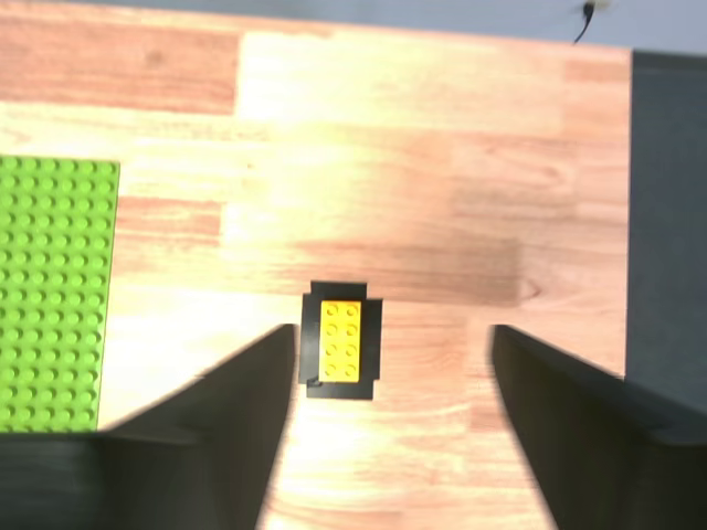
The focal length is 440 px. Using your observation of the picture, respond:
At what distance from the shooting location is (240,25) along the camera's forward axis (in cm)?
39.6

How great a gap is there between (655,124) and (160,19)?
1233 mm

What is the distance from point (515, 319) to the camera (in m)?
0.391

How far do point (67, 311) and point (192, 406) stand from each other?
386mm

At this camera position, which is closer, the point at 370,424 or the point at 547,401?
the point at 547,401

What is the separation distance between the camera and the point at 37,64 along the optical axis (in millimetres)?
386

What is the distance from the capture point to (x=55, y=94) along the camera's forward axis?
385 mm

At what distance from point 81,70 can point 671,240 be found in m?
1.325

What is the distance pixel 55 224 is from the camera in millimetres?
378

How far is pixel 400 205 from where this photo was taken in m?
0.393

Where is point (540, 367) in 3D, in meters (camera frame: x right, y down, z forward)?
(0.034, 0.019, 0.082)

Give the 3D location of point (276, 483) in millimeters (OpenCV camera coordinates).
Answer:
(-73, 189, 375)

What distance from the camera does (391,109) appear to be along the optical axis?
397 millimetres

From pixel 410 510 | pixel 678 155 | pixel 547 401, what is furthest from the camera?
pixel 678 155

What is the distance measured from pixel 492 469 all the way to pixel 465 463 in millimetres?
24

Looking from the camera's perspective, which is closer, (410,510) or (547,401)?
(547,401)

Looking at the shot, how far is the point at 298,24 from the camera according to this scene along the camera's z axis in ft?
1.306

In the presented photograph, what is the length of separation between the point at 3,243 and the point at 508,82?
473 millimetres

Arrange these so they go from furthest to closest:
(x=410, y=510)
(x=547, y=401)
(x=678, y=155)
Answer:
1. (x=678, y=155)
2. (x=410, y=510)
3. (x=547, y=401)

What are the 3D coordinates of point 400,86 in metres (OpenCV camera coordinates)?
(0.036, -0.164, 0.399)

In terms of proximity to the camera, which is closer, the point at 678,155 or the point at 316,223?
the point at 316,223

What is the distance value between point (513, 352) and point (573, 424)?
22 mm

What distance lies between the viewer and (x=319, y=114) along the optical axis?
394 millimetres
